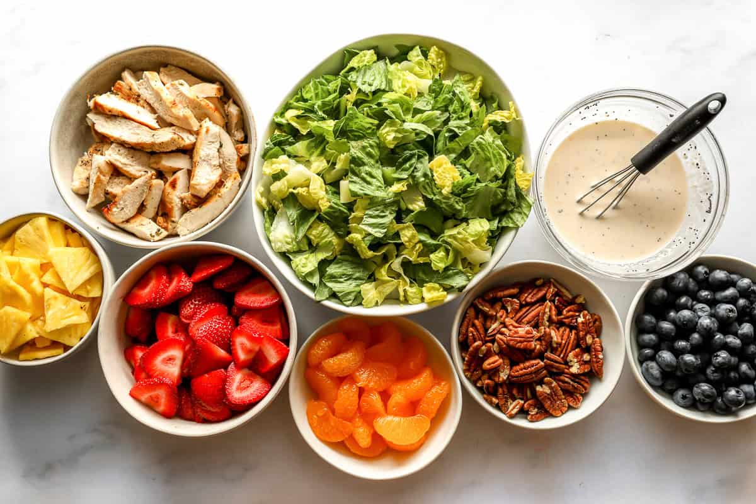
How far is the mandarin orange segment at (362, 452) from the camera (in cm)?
51.2
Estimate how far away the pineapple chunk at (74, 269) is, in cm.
49.2
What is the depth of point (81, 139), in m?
0.507
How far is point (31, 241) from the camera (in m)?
0.504
